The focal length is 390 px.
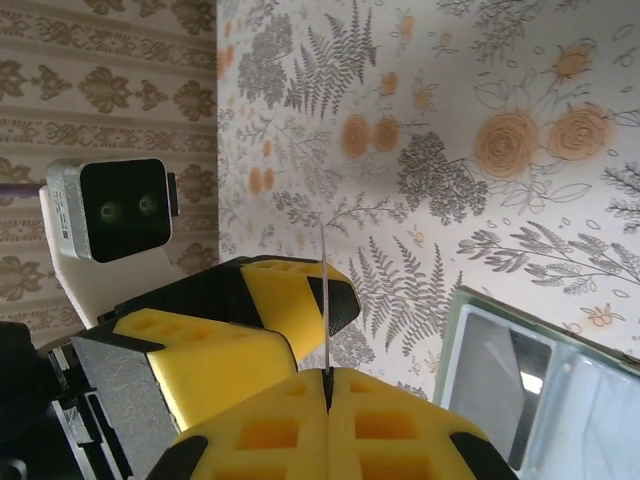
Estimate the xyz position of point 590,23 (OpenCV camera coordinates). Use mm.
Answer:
(136, -110, 197)

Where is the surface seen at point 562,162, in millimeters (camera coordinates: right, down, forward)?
(132, -42, 213)

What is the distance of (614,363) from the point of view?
0.196 meters

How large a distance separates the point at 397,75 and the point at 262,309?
0.722ft

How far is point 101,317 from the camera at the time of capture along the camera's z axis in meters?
0.165

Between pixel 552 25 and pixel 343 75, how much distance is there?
0.188 m

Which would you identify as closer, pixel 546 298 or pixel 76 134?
pixel 546 298

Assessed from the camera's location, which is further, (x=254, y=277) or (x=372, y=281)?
(x=372, y=281)

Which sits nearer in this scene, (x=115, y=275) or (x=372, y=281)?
(x=115, y=275)

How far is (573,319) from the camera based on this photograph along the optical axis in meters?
0.214

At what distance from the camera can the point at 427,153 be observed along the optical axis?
0.289 m

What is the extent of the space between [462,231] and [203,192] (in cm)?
54.4

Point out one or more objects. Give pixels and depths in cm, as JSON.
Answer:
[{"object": "sage-green card holder", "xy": [455, 350], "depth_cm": 27.3}]

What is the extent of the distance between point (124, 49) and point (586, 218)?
0.659 m

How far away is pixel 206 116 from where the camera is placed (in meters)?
0.688

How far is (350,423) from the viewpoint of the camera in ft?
0.216

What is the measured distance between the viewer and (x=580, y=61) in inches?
7.94

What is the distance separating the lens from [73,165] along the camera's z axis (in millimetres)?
155
